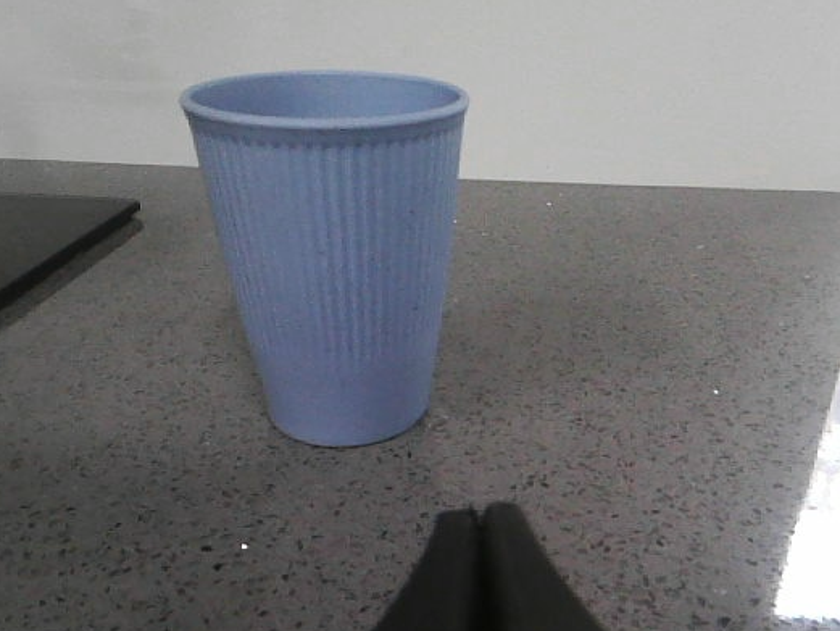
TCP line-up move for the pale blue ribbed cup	Left by 4.1 cm, up by 1.9 cm.
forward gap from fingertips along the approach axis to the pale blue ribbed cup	11.6 cm.
